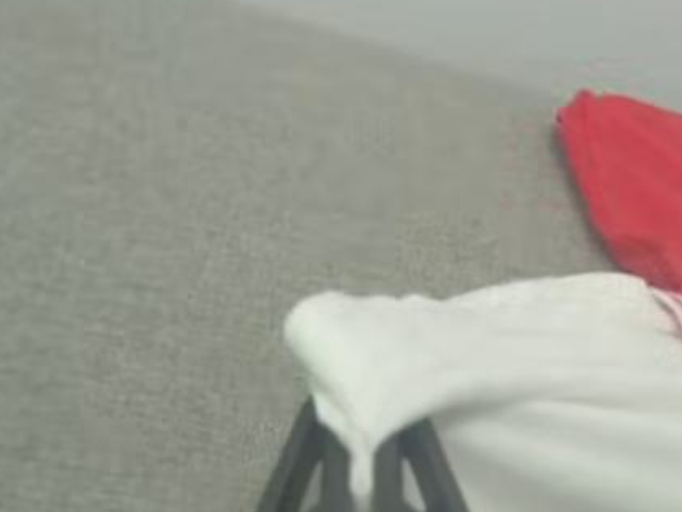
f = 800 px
**how far away is pixel x=319, y=17 from the camera in this shot
Roughly is fine. Reply in plain English.**
Its depth is about 56 centimeters.

**Which is further off, pixel x=26, y=300 or pixel x=266, y=188? Reply in plain English.**
It would be pixel x=266, y=188.

**Would you say pixel x=17, y=446 sits under 30 centimeters away from the camera? Return a boolean.**
true

**Pixel x=353, y=93 closer than pixel x=130, y=485? Return a boolean.**
false

**Guess how far pixel x=546, y=177 is from the lens. Roughly is fine. Reply in plain English.**
Estimated at 31 centimeters.

**Using depth, how far is pixel x=130, y=485 from pixel x=353, y=93? Roughly is fine. Reply in plain English.**
Close to 20 centimeters.

